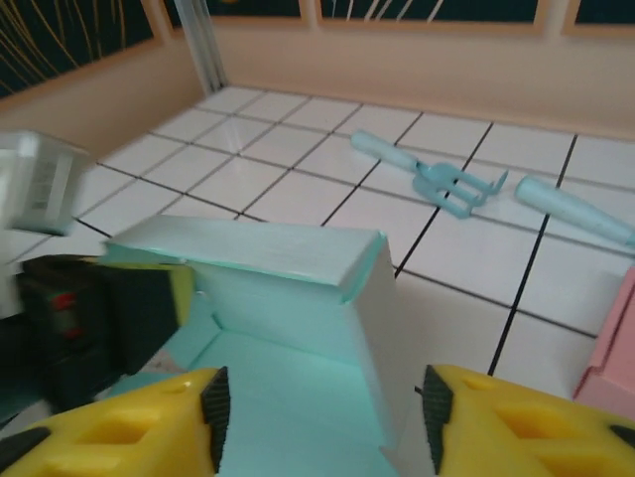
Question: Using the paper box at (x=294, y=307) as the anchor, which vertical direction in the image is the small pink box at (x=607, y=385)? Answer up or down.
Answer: down

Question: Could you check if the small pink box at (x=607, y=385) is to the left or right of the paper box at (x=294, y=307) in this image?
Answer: right

